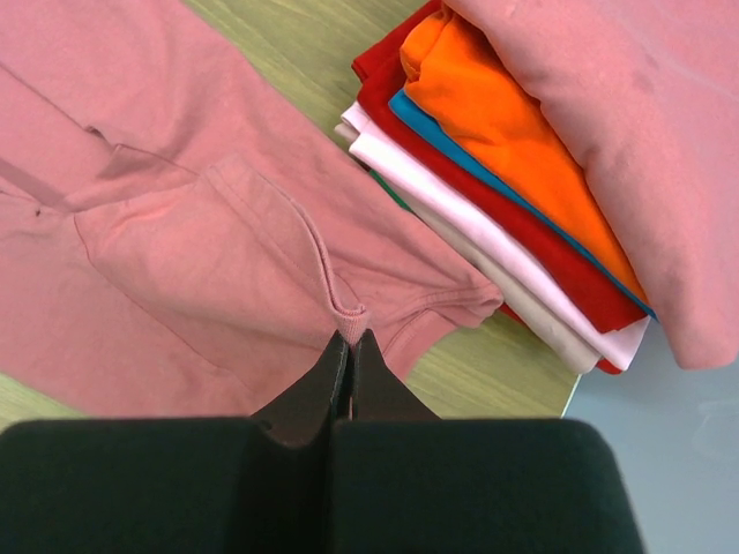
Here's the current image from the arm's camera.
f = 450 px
[request] For point 283,181 and point 525,218, whose distance to the camera is larger? Reply in plain English.
[reply] point 283,181
[request] From this vantage point, how far off is point 531,350? Reply in plain English.
[reply] 39.4 centimetres, roughly.
[request] I'd like to know the distance between point 258,134 and point 531,350. Reply in plain English.
[reply] roughly 28.4 centimetres
[request] distance from camera to point 218,31? Reply in plain English.
[reply] Somewhere near 32.3 centimetres.
